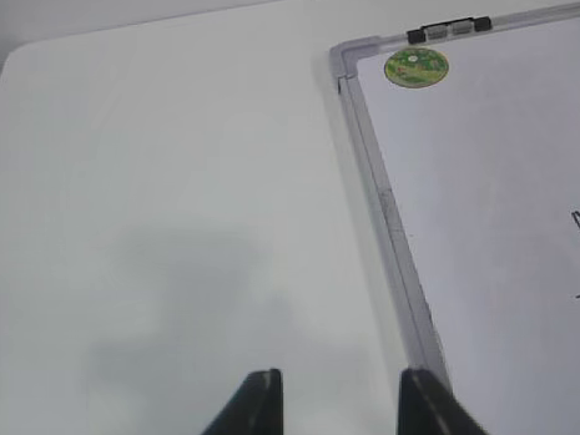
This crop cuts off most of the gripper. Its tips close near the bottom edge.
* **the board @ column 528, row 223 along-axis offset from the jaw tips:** 32.1 cm
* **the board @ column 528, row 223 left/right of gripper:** Right
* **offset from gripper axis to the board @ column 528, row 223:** 13.9 cm to the right, 6.3 cm down
